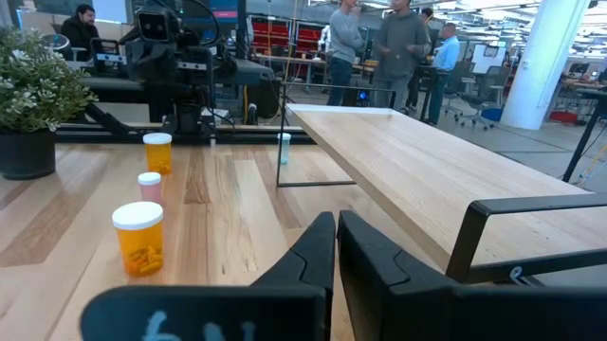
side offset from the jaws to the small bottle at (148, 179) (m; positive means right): -0.212
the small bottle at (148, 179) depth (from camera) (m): 0.390
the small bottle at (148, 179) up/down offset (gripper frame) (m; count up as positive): -0.089
